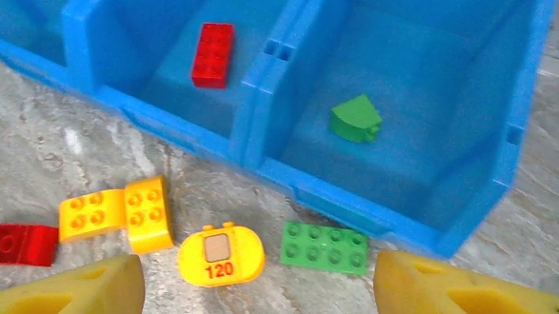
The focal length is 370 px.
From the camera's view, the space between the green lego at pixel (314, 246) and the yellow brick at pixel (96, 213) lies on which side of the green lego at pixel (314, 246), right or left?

left

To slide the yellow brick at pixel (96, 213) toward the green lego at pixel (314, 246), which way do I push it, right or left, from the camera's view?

right

